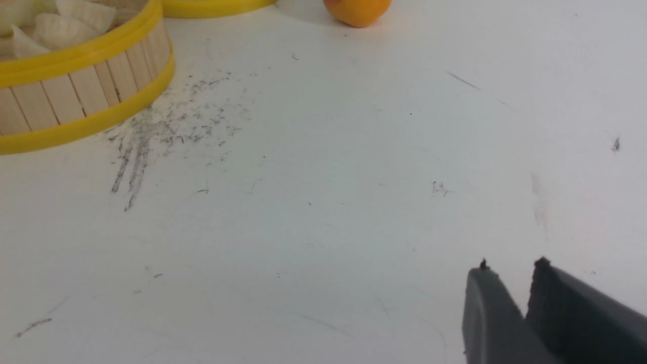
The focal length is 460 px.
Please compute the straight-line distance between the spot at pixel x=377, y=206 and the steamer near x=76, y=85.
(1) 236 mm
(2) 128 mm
1
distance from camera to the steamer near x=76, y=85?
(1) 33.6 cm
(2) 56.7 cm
1
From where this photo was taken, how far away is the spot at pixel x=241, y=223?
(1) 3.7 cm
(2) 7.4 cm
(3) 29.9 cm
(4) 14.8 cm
3
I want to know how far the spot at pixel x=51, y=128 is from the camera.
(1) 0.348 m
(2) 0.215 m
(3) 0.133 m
1
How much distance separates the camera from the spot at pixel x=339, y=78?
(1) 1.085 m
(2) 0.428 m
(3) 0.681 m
2
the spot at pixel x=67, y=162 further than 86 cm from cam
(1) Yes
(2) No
2
